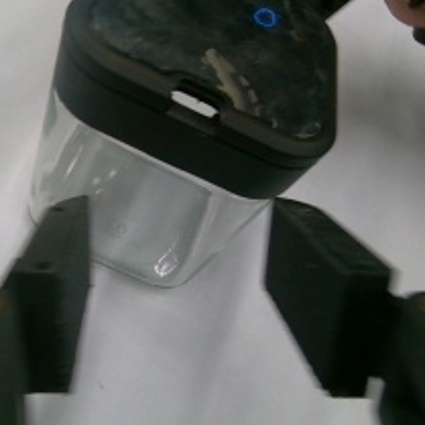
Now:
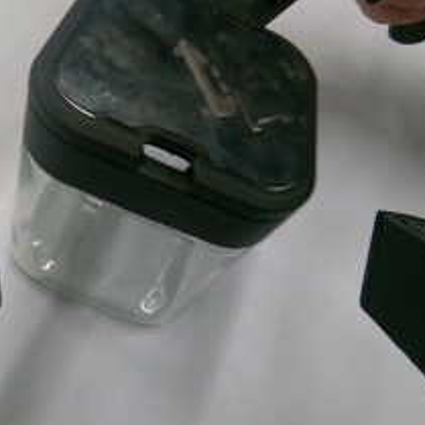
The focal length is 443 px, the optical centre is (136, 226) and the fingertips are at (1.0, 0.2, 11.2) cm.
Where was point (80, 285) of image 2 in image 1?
[97, 246]
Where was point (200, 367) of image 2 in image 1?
[210, 330]
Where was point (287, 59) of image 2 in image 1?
[310, 23]
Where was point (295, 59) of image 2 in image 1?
[318, 24]
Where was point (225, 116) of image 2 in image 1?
[251, 68]
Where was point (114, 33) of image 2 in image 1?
out of view
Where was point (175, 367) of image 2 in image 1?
[187, 328]
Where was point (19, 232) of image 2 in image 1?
[39, 187]
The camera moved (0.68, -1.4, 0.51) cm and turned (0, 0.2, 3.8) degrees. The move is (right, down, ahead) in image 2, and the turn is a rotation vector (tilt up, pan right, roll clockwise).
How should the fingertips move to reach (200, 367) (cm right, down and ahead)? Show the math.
In image 1: (210, 330)
Lens distortion: small
Without the rotation = (210, 330) rotated by (0, -0.2, -3.8) degrees = (215, 325)
Disparity in y = 325 - 367 = -42 px
Pixels from centre = 325 - 226 = 99 px
Depth = (focal length * move down - pixels from centre * move ahead) / disparity = (443 * (-1.4) - 99 * 0.51) / (-42) = (-620.2 - 50.49) / (-42) = -670.69 / (-42) = 16.0 cm
Right of the camera = (x - centre x) * depth / focal length = (200 - 136) * 16.0 / 443 = 2.3 cm
Down from the camera = (y - centre y) * depth / focal length = (367 - 226) * 16.0 / 443 = 5.1 cm
Offset = (right, down, depth) - fingertips = (2.3, 5.1, 16.0) - (1.0, 0.2, 11.2) = (1.3, 4.9, 4.8) cm
If I closed now, would that point be between the fingertips? no
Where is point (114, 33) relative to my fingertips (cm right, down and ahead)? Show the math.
In image 1: out of view, so can't triangulate
Depth by eye: about 11.8 cm
Right of the camera = (x - centre x) * depth / focal length = (114 - 136) * 11.8 / 443 = -0.6 cm
Down from the camera = (y - centre y) * depth / focal length = (33 - 226) * 11.8 / 443 = -5.1 cm
Offset = (right, down, depth) - fingertips = (-0.6, -5.1, 11.8) - (1.0, 0.2, 11.2) = (-1.6, -5.3, 0.6) cm
If I closed now, would that point be between the fingertips? no
